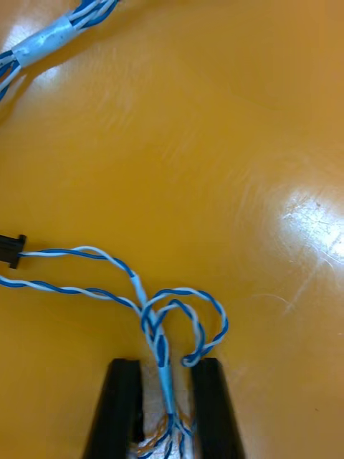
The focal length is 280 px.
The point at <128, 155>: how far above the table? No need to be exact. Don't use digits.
Zero centimetres.
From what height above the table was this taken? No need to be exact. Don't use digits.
Nine centimetres.
